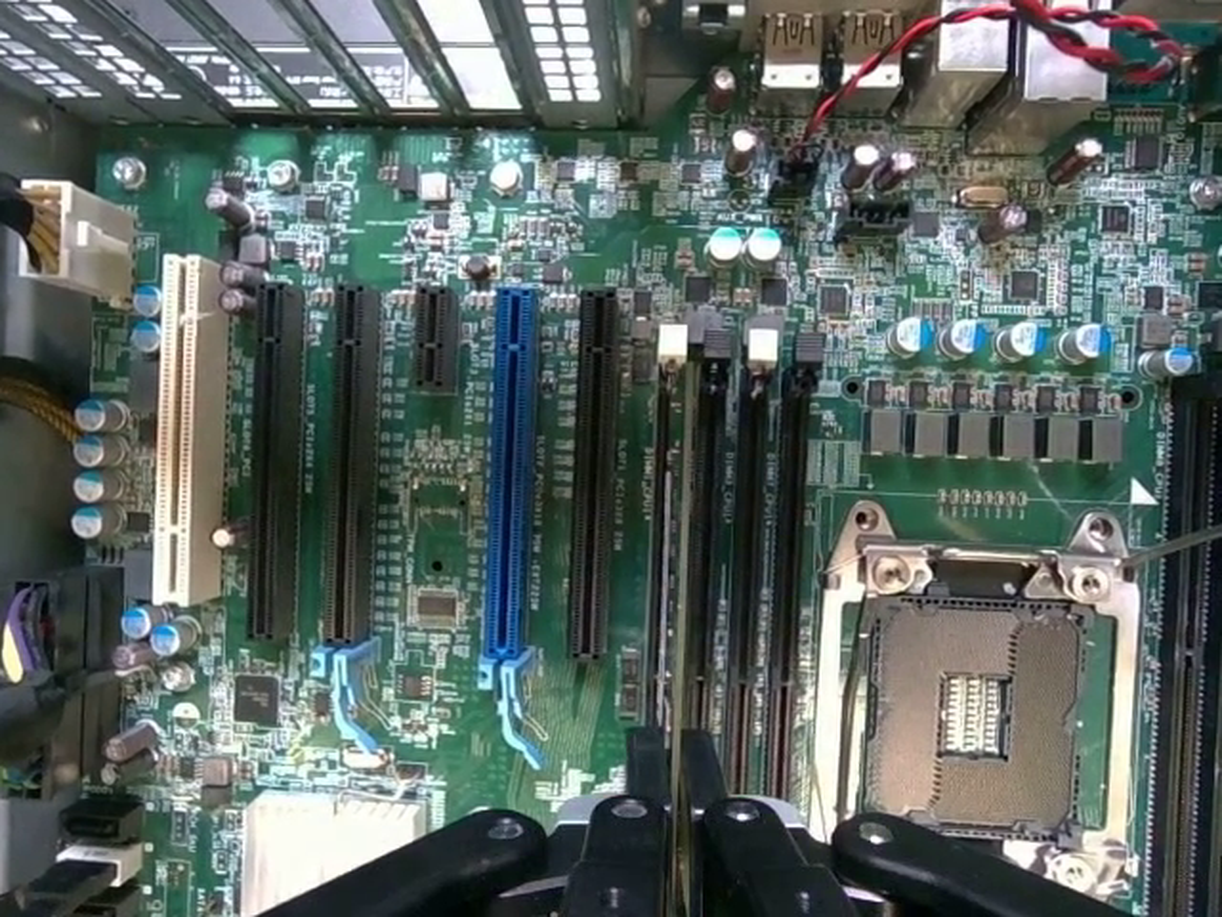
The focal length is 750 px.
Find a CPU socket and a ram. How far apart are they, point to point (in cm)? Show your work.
CPU socket: at (984, 709), depth ≈ 18.4 cm
Ram: at (667, 575), depth ≈ 18.8 cm
Offset in the image plane ≈ 8.4 cm
Depth offset = 18.8 − 18.4 = 0.4 cm
Straight-line distance = √(offset in the image plane² + depth offset²) = √(8.4² + 0.4²) = 8.4 cm
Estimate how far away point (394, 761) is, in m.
0.195
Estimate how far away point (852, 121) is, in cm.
18.4
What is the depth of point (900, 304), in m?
0.185
